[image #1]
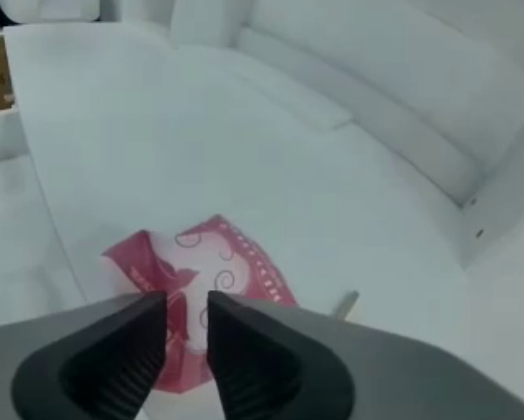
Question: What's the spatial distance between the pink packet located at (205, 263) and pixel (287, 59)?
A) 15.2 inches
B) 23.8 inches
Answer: B)

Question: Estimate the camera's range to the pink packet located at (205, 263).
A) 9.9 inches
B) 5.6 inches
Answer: B)

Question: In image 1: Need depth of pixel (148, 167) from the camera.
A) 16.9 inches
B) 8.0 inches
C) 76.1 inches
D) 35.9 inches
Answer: B)

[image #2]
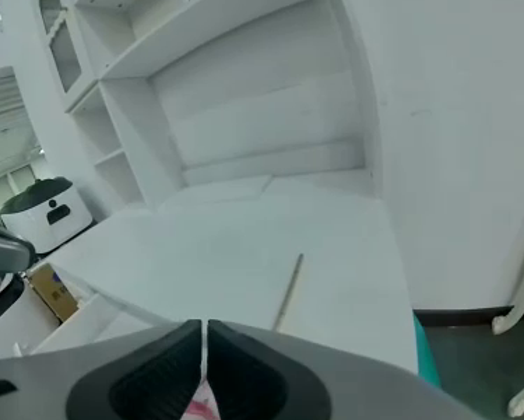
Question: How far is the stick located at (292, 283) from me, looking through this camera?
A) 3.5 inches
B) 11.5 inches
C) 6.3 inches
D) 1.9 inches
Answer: B)

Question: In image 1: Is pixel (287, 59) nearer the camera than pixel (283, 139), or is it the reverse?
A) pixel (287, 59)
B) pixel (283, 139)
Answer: B)

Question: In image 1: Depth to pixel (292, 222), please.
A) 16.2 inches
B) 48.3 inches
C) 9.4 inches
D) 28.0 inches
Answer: C)

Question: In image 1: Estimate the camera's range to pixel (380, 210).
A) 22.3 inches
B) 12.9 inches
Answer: B)

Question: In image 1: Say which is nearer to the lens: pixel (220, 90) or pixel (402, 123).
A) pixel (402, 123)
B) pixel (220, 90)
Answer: B)

